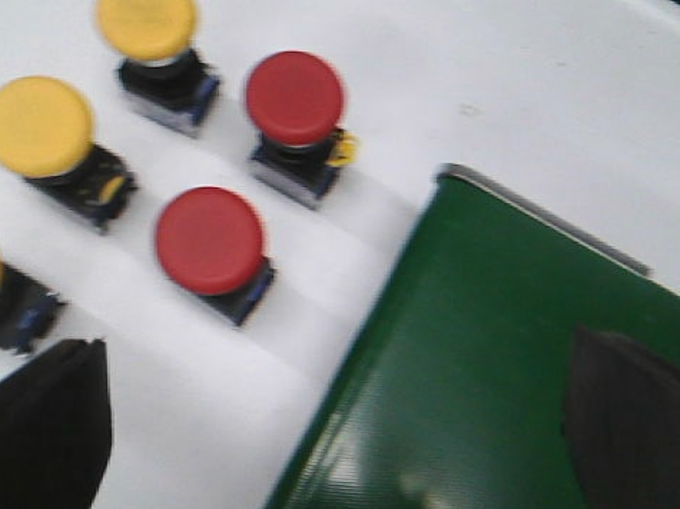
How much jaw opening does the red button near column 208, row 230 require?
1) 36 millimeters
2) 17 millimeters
1
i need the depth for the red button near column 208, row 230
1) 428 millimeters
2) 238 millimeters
2
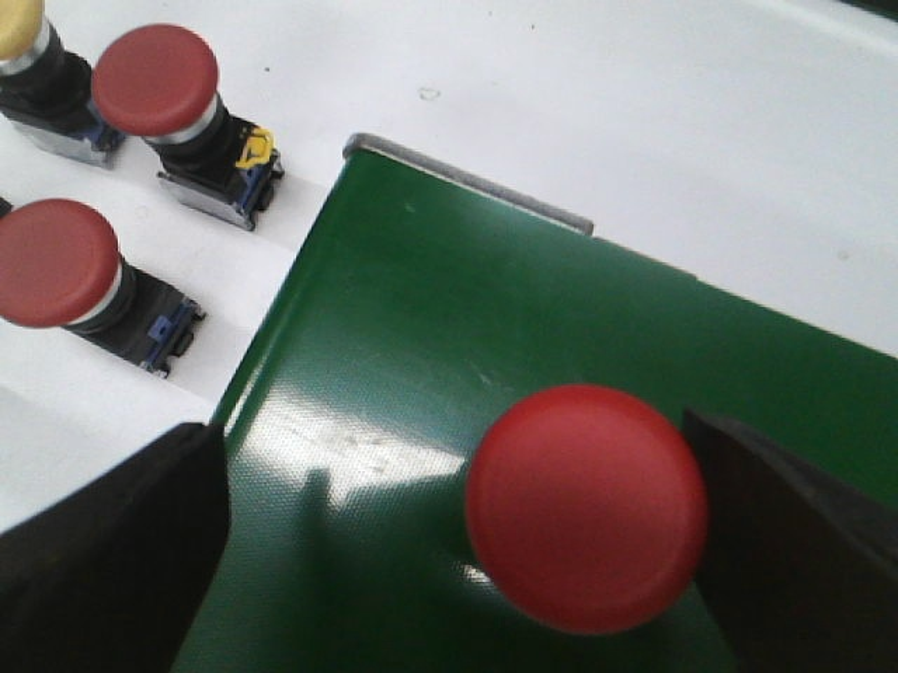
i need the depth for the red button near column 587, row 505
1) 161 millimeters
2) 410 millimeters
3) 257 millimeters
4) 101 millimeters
4
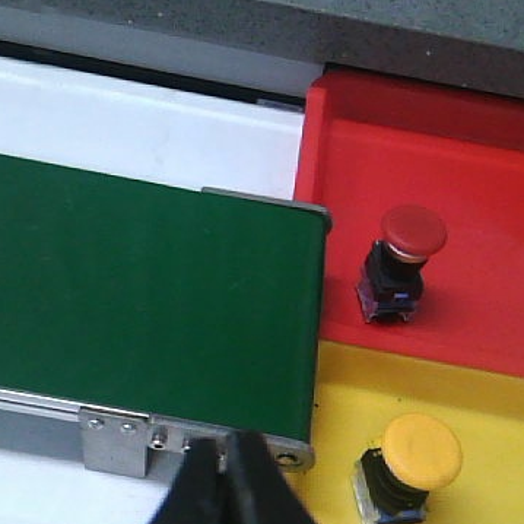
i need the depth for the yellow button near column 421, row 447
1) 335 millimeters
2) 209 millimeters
1
